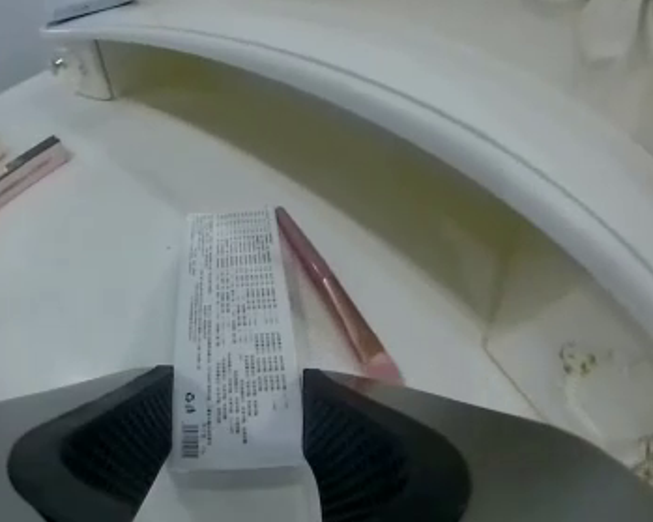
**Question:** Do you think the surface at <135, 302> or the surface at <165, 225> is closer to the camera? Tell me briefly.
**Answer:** The surface at <135, 302>.

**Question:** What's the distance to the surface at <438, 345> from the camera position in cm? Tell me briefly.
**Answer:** It's 13.8 centimeters away.

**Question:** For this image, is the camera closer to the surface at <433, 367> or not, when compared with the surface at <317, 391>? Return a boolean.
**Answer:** false

